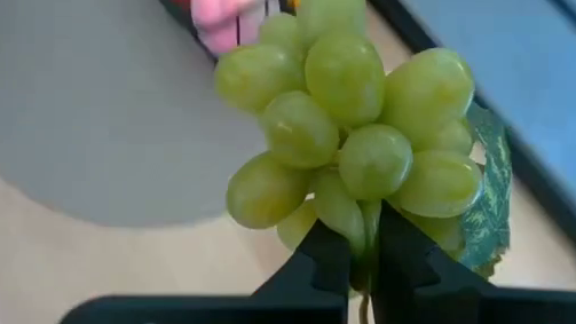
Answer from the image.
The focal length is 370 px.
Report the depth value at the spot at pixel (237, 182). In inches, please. roughly 4.2 inches
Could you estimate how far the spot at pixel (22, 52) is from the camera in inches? roughly 14.4 inches
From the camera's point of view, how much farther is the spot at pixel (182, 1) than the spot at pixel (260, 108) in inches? roughly 9.3 inches
